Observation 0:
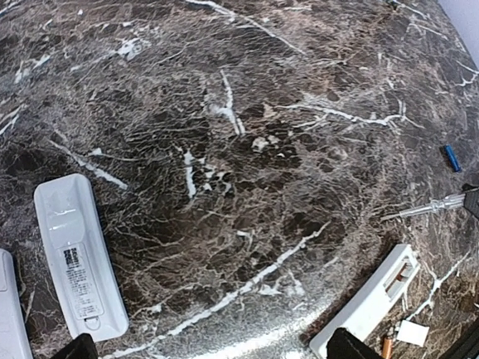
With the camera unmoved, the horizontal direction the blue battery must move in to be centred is left.
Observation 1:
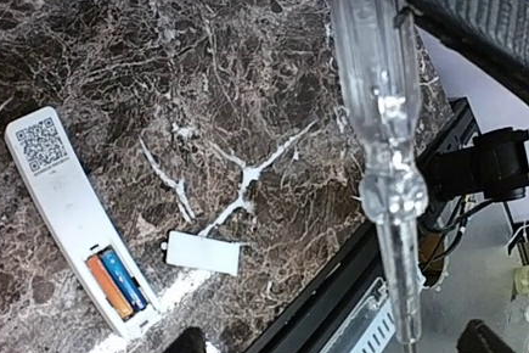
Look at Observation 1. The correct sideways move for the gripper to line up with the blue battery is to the left.
